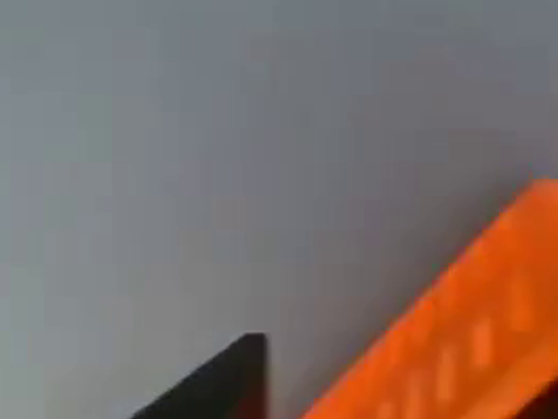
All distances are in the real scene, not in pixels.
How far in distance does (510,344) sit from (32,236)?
0.357 feet

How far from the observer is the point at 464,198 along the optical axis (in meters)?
0.134

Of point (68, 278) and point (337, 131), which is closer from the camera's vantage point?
point (337, 131)

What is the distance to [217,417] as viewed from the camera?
7.4 cm

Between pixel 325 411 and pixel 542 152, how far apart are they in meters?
0.074

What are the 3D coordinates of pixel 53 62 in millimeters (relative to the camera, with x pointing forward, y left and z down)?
(136, 43, -28)

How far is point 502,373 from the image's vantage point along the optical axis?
0.089 metres

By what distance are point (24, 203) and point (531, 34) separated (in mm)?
109

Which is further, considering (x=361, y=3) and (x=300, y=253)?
(x=300, y=253)

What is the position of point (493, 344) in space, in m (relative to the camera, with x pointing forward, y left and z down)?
(0.098, -0.032, 0.020)

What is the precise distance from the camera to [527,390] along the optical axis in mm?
88

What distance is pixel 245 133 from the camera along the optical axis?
0.445ft

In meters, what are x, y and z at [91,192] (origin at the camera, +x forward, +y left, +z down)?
(0.148, 0.040, -0.003)

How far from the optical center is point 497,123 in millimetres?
126

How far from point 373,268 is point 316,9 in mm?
55

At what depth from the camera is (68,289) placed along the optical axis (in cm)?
16.2

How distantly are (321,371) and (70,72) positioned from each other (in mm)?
86

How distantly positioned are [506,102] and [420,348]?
48 mm

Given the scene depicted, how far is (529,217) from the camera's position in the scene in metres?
0.122

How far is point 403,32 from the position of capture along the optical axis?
0.399ft

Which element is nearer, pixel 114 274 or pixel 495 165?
pixel 495 165
